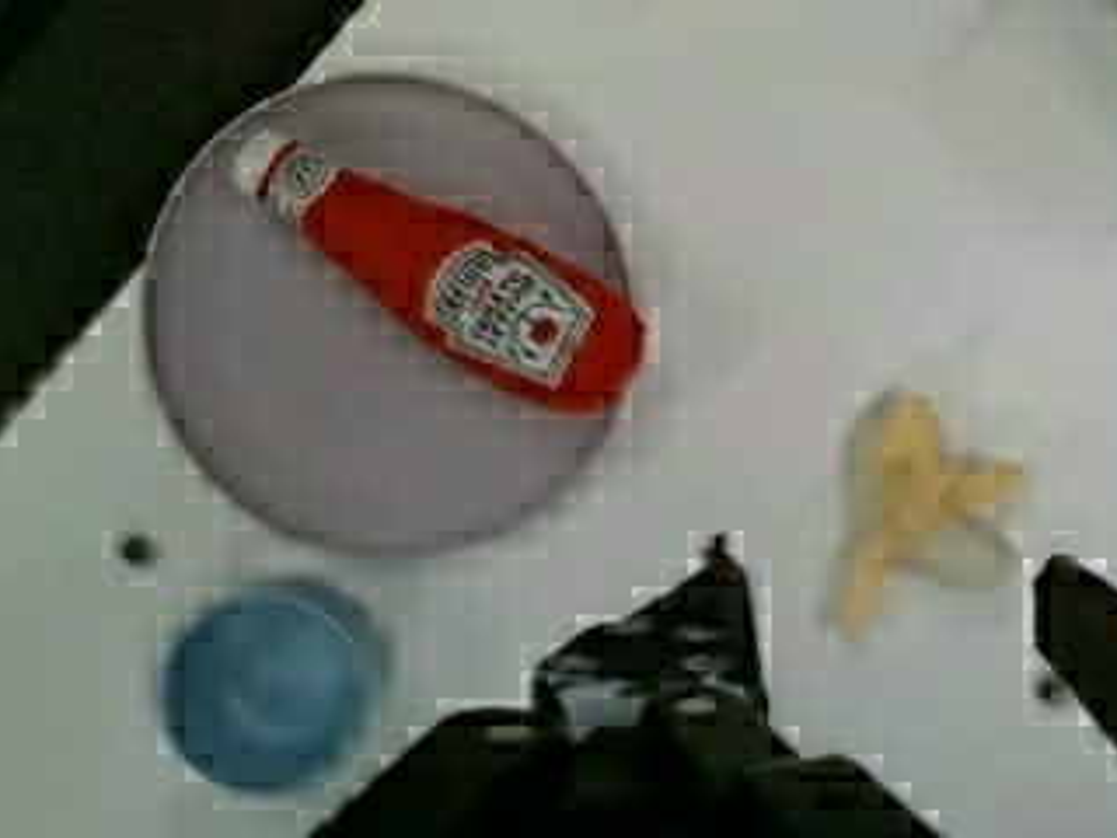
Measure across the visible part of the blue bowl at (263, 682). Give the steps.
Real span ~ 10.1 cm
Opposite edges: (274, 584), (274, 790)
Span in the image = 790 - 584 = 206 px
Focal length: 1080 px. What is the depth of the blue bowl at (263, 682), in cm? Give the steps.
Depth = focal length * real span / span in the image = 1080 * 10.1 / 206 = 53.0 cm
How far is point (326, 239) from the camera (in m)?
0.522
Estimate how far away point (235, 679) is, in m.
0.547
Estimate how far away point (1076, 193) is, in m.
0.575
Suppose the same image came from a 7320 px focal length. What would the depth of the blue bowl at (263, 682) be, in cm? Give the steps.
Depth = focal length * real span / span in the image = 7320 * 10.1 / 206 = 358.9 cm
